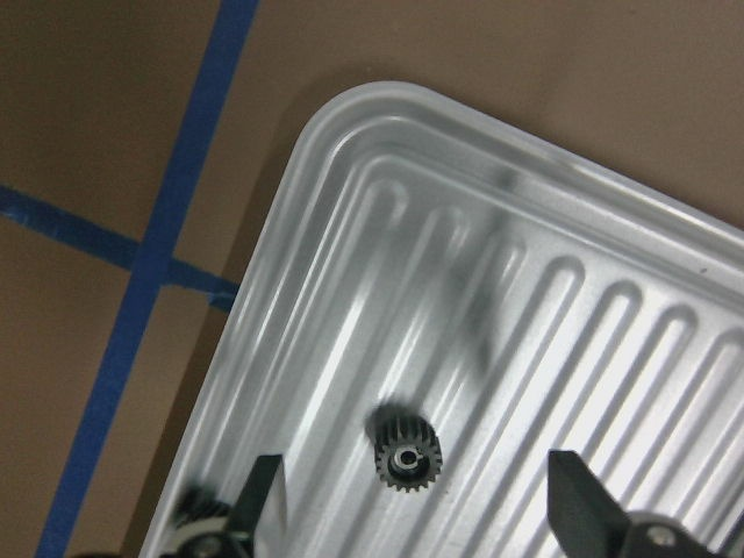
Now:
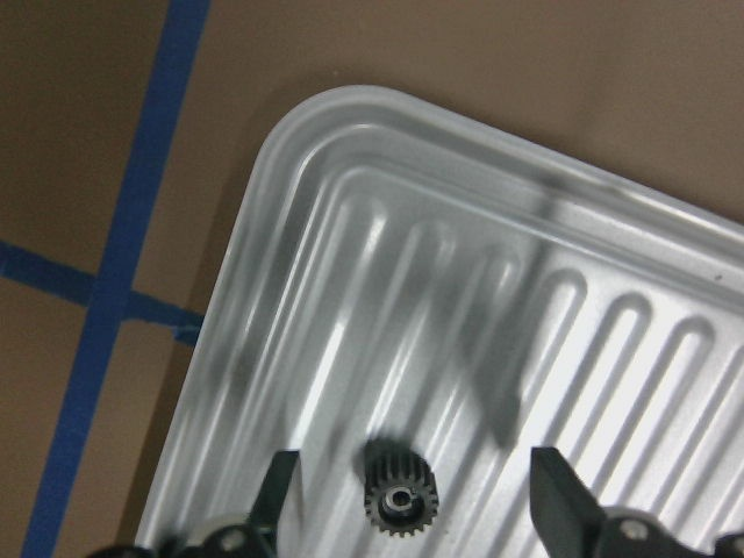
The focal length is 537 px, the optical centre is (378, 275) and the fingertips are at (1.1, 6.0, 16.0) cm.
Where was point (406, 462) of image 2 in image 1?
[414, 425]
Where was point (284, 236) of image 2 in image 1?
[313, 215]
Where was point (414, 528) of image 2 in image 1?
[419, 484]
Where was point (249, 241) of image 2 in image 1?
[283, 217]
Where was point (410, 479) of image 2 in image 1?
[418, 439]
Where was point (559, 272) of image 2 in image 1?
[561, 259]
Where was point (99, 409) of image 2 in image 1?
[135, 368]
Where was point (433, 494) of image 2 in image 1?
[437, 454]
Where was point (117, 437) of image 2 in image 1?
[151, 394]
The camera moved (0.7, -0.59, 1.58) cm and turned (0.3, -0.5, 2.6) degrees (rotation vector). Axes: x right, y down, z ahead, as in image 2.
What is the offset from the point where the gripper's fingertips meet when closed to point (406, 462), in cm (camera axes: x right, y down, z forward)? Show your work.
Same point in image 1: (414, 425)
Lens distortion: small
With the camera's turn undone = (414, 425) rotated by (-0.3, 0.5, -2.6) degrees = (426, 426)
Parallax in y = 426 − 462 = -36 px
Pixels from centre = 426 − 275 = 151 px
Depth = (focal length × move down − pixels from centre × move ahead) ÷ parallax = (537 × (-0.59) − 151 × 1.58) ÷ (-36) = (-316.83 − 238.58) ÷ (-36) = -555.41 ÷ (-36) = 15.4 cm
Right of the camera = (x − centre x) × depth ÷ focal length = (406 − 378) × 15.4 ÷ 537 = 0.8 cm
Down from the camera = (y − centre y) × depth ÷ focal length = (462 − 275) × 15.4 ÷ 537 = 5.4 cm
From the fingertips = (right, down, depth) − fingertips = (0.8, 5.4, 15.4) − (1.1, 6.0, 16.0) = (-0.3, -0.6, -0.6) cm
Between the fingers? yes
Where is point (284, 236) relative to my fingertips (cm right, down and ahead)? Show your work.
Same point in image 1: (313, 215)
Lens distortion: small
With the camera's turn undone = (313, 215) rotated by (-0.3, 0.5, -2.6) degrees = (315, 221)
Parallax in x = 315 − 284 = 31 px
Pixels from centre = 315 − 378 = -63 px
Depth = (focal length × move right − pixels from centre × move ahead) ÷ parallax = (537 × 0.7 − (-63) × 1.58) ÷ 31 = (375.9 − (-99.54)) ÷ 31 = 475.44 ÷ 31 = 15.3 cm
Right of the camera = (x − centre x) × depth ÷ focal length = (284 − 378) × 15.3 ÷ 537 = -2.7 cm
Down from the camera = (y − centre y) × depth ÷ focal length = (236 − 275) × 15.3 ÷ 537 = -1.1 cm
From the fingertips = (right, down, depth) − fingertips = (-2.7, -1.1, 15.3) − (1.1, 6.0, 16.0) = (-3.8, -7.1, -0.7) cm
Between the fingers? no
